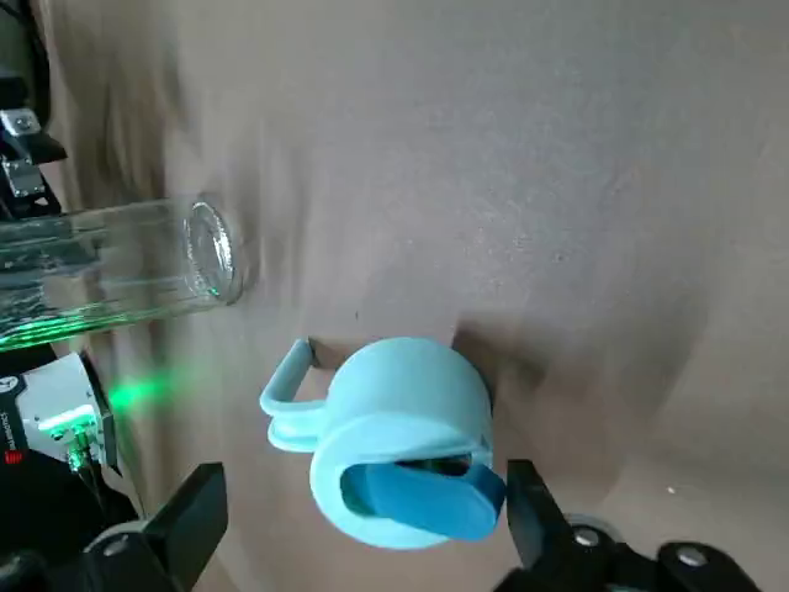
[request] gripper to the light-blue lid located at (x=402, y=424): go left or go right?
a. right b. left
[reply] a
